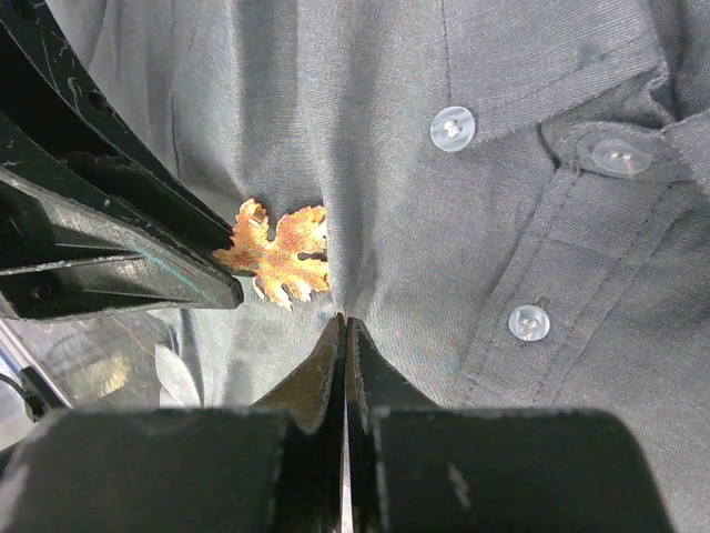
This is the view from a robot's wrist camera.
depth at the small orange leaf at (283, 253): 166 mm
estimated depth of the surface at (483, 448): 32 mm
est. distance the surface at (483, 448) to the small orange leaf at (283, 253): 140 mm
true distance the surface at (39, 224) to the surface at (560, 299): 168 mm
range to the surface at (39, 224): 145 mm
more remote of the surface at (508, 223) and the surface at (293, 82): the surface at (293, 82)
